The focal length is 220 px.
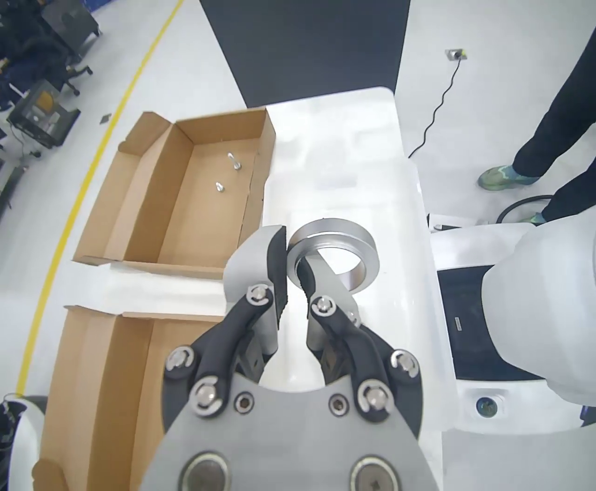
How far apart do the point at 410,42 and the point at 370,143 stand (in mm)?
1855

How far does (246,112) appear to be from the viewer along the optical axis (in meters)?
0.422

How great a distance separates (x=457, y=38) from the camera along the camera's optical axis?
4.723 feet

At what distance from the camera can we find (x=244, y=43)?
862 millimetres

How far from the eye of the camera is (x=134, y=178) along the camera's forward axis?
0.560 meters

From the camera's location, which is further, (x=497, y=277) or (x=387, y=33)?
(x=387, y=33)

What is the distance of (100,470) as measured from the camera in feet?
0.919

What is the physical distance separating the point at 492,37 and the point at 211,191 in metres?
2.349

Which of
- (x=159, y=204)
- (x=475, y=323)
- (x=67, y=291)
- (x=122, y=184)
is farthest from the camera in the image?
(x=67, y=291)

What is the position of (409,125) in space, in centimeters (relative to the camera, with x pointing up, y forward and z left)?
(71.8, 126.2, -69.2)

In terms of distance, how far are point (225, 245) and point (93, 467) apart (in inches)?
14.98

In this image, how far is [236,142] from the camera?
489 mm

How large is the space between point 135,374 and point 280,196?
1.283 ft

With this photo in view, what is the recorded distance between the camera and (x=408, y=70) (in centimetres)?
141.5

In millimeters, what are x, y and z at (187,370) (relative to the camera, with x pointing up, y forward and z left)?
(-39, 69, 33)

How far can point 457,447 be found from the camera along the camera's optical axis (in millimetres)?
714

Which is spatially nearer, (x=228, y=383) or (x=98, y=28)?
(x=228, y=383)

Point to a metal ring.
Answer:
[335, 226]
